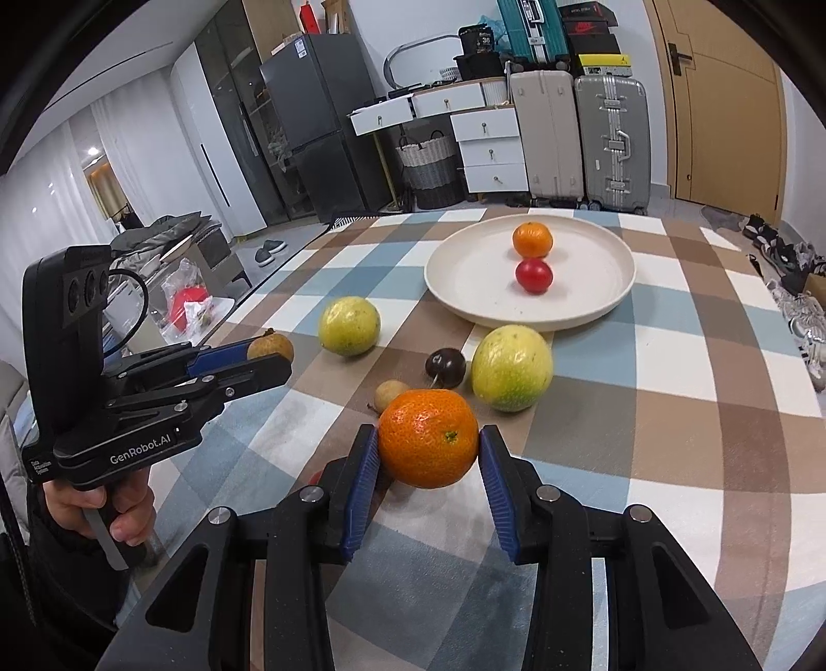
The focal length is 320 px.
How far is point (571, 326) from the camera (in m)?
0.21
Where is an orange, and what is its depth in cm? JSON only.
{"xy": [428, 429], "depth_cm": 11.0}
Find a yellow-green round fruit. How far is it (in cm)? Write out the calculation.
Pixel: (511, 369)
Opposite edges: (488, 404), (535, 332)
Span in the image = sqrt((535 - 488)^2 + (404 - 332)^2) = 86 px
Real span ≈ 4.8 cm
Depth = focal length * real span / span in the image = 320 * 4.8 / 86 = 17.9 cm
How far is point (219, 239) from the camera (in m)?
1.46
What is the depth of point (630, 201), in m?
1.18
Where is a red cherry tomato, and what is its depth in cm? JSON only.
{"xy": [535, 273], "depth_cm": 24.7}
